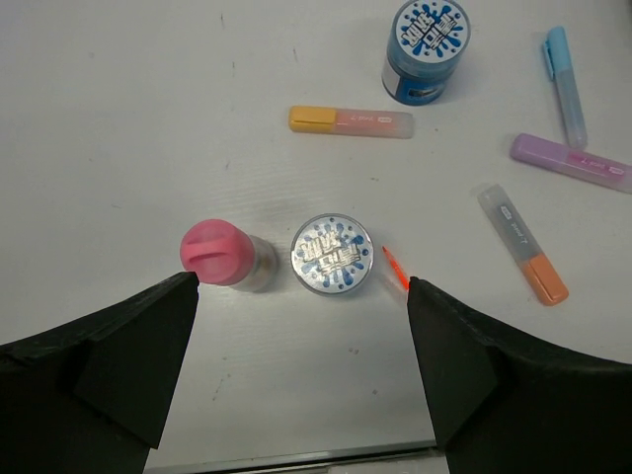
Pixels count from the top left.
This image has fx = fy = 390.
Looking down the gripper's axis, how far ahead of the tips is the light blue pen at (556,44)?
1. 155 mm 2. 537 mm 3. 289 mm
3. 289 mm
Looking down the gripper's axis, how far ahead of the tips is the orange marker at (551,291)?
1. 97 mm 2. 64 mm
1. 97 mm
Looking down the gripper's axis, how far ahead of the tips is the purple marker at (549,155)?
1. 46 mm 2. 200 mm 3. 415 mm 4. 96 mm
2. 200 mm
Looking down the gripper's axis, how far ahead of the tips is the thin orange pen at (398,271)?
1. 120 mm 2. 264 mm 3. 577 mm
1. 120 mm
